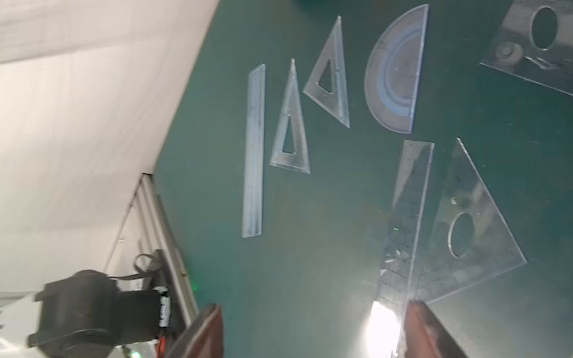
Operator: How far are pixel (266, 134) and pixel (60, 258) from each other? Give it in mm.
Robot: 626 mm
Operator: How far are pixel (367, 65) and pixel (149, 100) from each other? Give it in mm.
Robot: 513 mm
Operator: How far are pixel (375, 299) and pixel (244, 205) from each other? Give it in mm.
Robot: 206 mm
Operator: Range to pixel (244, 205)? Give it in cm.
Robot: 43 cm
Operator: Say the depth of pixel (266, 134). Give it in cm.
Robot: 42 cm
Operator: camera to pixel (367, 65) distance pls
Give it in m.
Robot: 0.31 m
